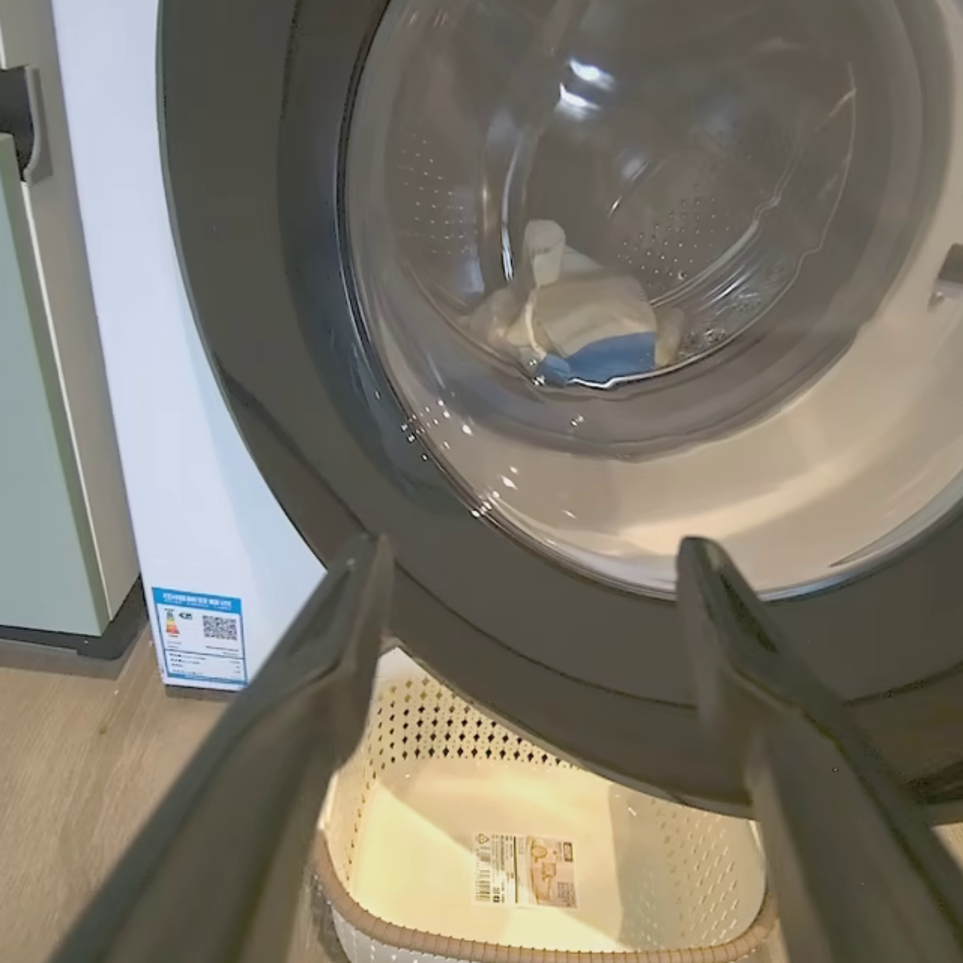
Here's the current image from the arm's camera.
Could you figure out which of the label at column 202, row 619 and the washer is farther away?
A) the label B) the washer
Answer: A)
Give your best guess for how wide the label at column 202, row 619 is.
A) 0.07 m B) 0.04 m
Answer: A)
